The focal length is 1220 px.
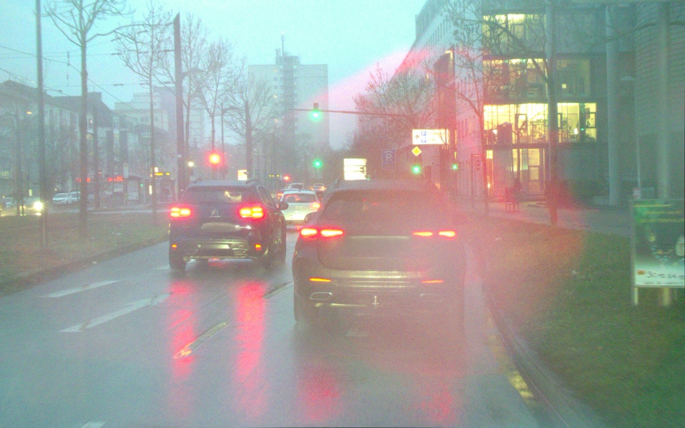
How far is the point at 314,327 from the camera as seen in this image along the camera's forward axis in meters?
12.3

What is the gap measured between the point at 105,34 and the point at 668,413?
83.4ft

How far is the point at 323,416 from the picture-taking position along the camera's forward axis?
12151mm

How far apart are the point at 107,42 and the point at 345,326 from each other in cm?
2024

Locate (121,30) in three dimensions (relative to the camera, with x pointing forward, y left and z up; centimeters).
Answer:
(3091, 553, 450)

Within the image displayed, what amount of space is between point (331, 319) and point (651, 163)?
27.3 metres

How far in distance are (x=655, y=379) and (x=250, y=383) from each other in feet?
16.2

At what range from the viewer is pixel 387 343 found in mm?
12216

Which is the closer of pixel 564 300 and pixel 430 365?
pixel 430 365

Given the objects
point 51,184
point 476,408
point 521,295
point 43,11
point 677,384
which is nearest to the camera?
point 677,384

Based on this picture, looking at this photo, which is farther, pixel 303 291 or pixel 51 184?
pixel 51 184

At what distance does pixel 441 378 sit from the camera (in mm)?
12131

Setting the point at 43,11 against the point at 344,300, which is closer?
the point at 344,300

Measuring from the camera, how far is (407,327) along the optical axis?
12.2 meters

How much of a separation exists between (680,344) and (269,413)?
4304mm

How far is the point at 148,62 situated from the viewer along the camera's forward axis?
1734 inches

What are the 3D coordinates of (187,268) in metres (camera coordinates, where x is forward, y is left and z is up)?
(21.22, 2.64, -1.02)

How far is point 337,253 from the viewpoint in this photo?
40.4 ft

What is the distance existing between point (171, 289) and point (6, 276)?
3.52 m

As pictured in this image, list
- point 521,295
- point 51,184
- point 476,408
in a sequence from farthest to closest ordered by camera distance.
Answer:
point 51,184 > point 521,295 > point 476,408

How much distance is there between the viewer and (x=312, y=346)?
12263mm

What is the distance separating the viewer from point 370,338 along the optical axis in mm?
12262

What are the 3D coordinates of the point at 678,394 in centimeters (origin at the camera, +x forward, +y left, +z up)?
(766, -212, -115)
